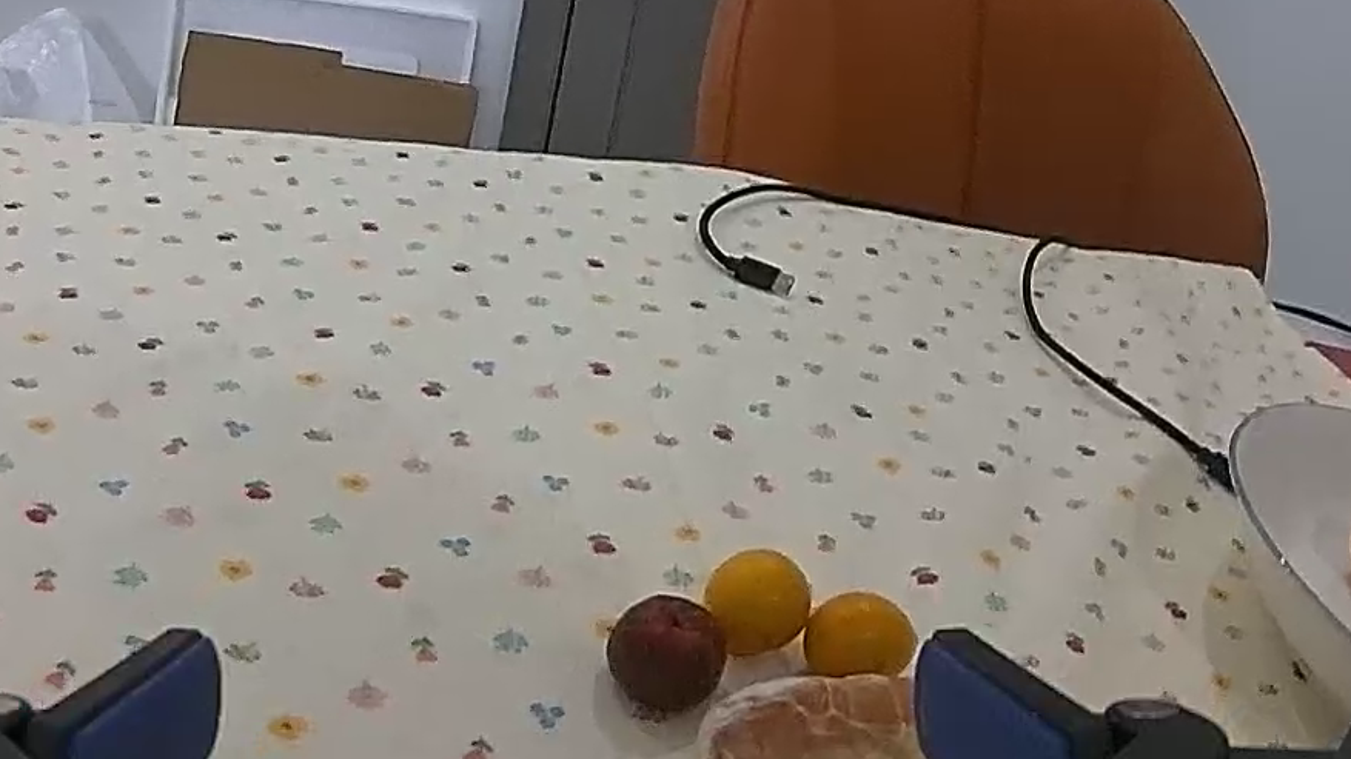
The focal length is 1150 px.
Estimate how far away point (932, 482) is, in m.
0.341
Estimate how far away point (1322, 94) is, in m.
1.123
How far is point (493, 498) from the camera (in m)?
0.301
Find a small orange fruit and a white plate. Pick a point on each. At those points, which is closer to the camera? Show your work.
Small orange fruit: pixel (760, 590), depth ~ 25.5 cm
White plate: pixel (1308, 464), depth ~ 34.6 cm
Compare the depths: 25.5 < 34.6
Answer: small orange fruit
